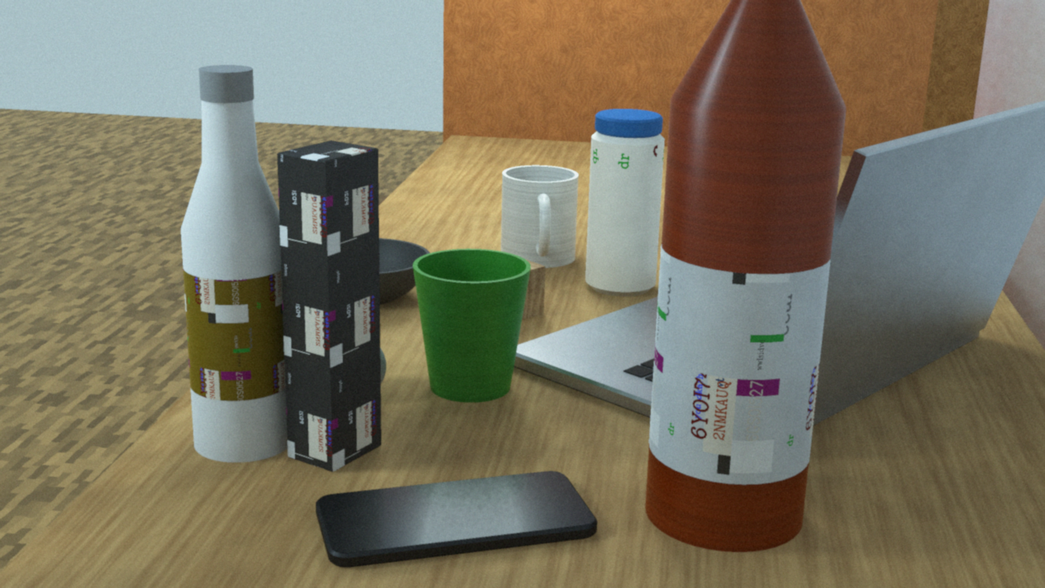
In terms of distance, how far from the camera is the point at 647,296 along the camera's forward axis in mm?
1084

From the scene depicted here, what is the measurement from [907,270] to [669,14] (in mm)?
900

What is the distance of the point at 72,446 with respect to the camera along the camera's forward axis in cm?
243.3

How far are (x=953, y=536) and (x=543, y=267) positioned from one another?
422mm

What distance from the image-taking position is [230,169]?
2.358ft

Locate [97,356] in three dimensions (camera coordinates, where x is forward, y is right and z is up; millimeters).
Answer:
(2884, -968, -142)

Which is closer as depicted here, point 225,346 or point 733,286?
point 733,286

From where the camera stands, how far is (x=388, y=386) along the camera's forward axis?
879mm

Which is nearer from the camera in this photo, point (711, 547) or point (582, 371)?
point (711, 547)

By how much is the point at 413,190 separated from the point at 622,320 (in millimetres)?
501

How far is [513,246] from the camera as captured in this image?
1158 mm

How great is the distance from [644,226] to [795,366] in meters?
0.425

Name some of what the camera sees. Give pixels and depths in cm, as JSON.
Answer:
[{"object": "bottle", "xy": [234, 282], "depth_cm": 72.5}, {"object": "box", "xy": [331, 301], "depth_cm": 71.9}]

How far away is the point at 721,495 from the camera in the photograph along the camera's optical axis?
2.180 feet

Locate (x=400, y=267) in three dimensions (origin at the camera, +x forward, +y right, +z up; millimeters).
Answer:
(1090, -105, 23)

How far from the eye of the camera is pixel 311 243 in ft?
2.339

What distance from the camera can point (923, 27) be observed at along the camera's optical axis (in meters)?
1.606

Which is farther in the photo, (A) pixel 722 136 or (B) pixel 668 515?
(B) pixel 668 515
